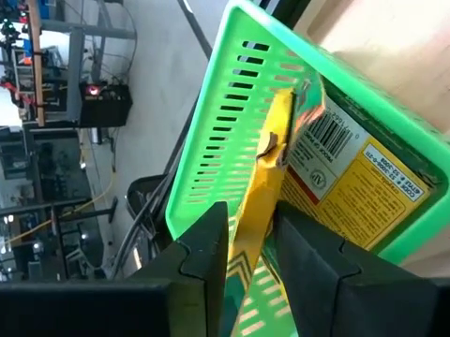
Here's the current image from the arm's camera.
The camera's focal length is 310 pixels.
[request] Find how much the yellow crayon box seen at (x=259, y=202) is above or below the end effector axis, per the wrist camera.
[reply] up by 0.7 centimetres
